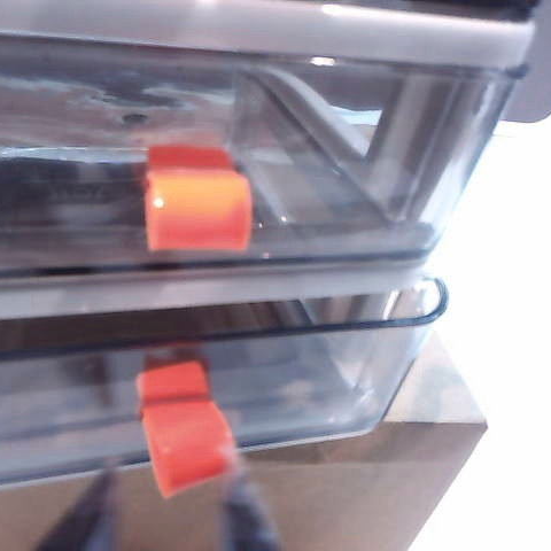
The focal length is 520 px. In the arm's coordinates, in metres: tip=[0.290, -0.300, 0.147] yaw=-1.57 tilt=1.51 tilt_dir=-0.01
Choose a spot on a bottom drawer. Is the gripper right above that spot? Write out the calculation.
Bottom drawer: pixel (21, 416)
Spot straight below the gripper: (171, 494)
Gap right in the image ≈ -0.035 m
Gap up in the image ≈ 0.022 m
Image right, in the arm's axes = (cos(yaw), sin(yaw)) = (cos(-1.57), sin(-1.57)) = (0.001, -1.000)
Image up, in the arm's axes = (-sin(yaw), cos(yaw)) = (1.000, 0.001)
Move = gap right * image right + gap up * image up = -0.035 * (0.001, -1.000) + 0.022 * (1.000, 0.001) = (0.022, 0.035) m
New position = tip + move = (0.290, -0.300) + (0.022, 0.035) = (0.312, -0.265) m
Distance to move = sqrt(0.022^2 + 0.035^2) = 0.041 m
Lined up (within 0.02 m)? 0.041 >= 0.02, so no
